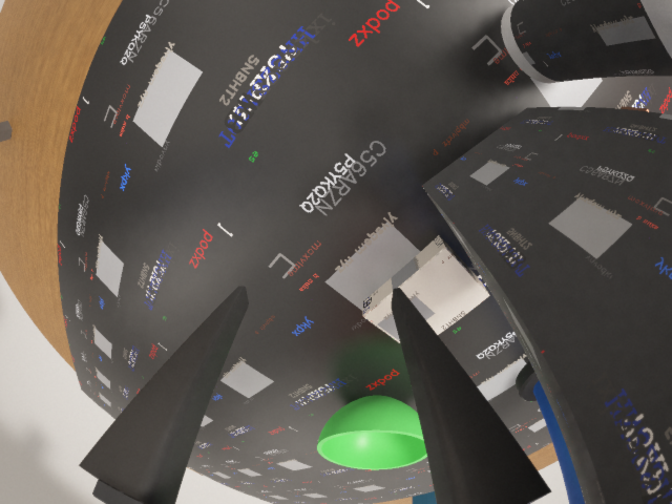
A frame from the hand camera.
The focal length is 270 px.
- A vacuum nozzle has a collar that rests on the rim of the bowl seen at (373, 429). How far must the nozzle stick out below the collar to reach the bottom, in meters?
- 0.061 m
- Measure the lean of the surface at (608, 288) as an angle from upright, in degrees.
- 0°
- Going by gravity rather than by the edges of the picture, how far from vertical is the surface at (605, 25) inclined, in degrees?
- 0°
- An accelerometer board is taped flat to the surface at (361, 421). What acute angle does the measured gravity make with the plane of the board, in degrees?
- 6°
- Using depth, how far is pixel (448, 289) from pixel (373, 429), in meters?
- 0.147 m
